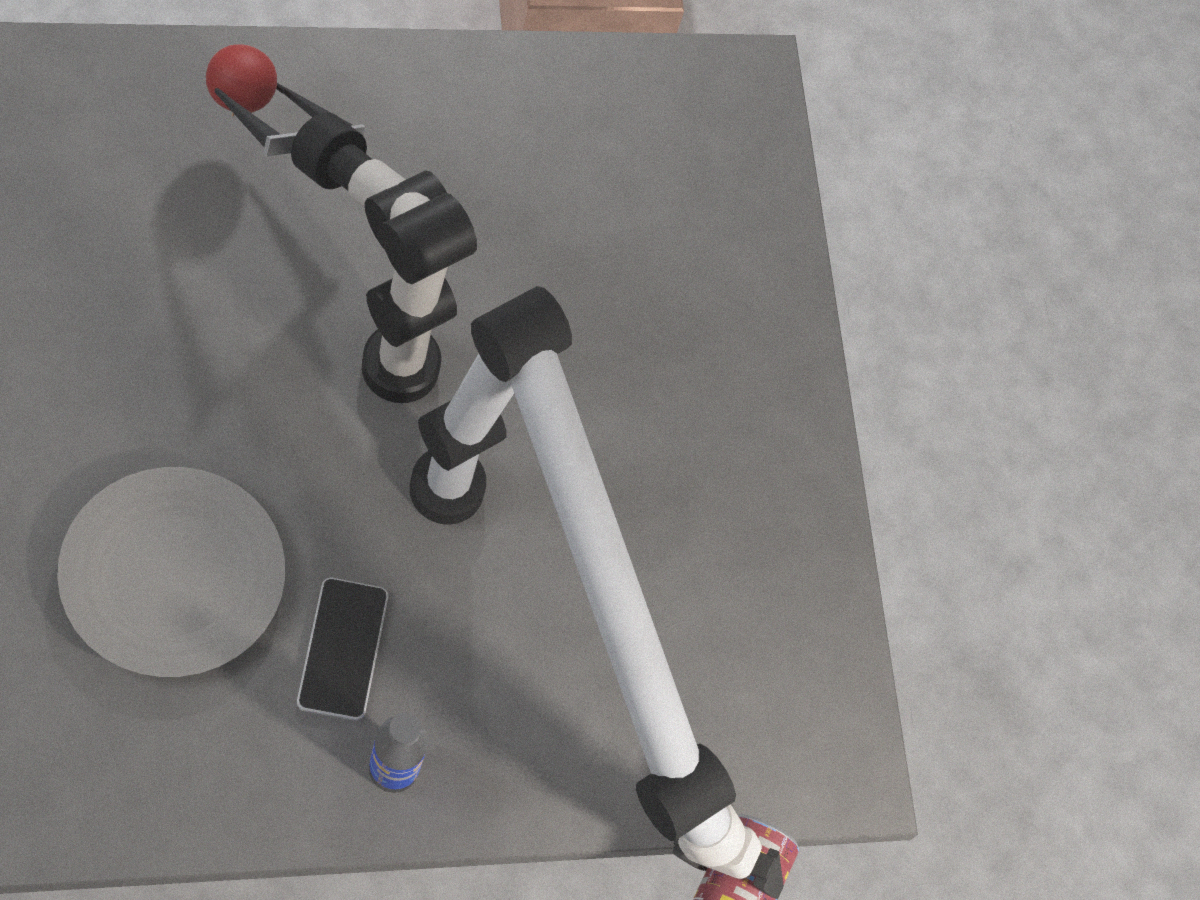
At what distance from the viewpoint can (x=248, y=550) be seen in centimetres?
216.7

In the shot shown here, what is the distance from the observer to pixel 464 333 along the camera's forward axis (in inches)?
91.29

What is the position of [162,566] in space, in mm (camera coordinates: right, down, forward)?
(-453, 121, 2150)

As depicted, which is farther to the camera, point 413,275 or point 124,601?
point 124,601

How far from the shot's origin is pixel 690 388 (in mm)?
2338

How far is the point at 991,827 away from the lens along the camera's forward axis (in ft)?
10.148

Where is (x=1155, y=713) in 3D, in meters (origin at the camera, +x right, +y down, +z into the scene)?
(0.859, 0.407, 3.210)

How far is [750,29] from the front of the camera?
11.807 ft

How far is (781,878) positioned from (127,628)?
0.705 meters

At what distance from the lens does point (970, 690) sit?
317.5 centimetres

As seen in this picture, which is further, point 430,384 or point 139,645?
point 430,384

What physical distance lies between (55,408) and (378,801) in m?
0.545

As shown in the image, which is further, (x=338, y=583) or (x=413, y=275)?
(x=338, y=583)

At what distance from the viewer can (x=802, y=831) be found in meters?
2.154

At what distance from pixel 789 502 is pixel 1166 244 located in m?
1.529

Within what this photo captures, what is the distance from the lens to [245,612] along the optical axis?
2.138 metres

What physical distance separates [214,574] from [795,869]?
120.1 cm

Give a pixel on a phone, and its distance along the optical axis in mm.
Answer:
[342, 649], 2142 mm
